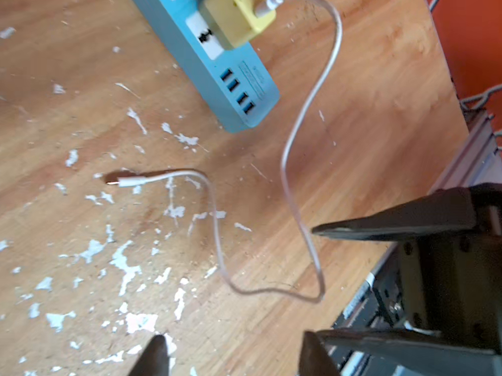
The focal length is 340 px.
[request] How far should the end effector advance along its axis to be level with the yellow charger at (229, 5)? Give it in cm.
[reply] 19.0 centimetres
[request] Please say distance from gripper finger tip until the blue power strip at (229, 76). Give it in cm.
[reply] 20.8 centimetres
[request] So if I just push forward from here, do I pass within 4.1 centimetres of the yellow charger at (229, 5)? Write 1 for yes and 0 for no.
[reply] 0
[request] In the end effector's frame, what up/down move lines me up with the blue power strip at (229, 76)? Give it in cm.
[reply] up by 2.0 centimetres
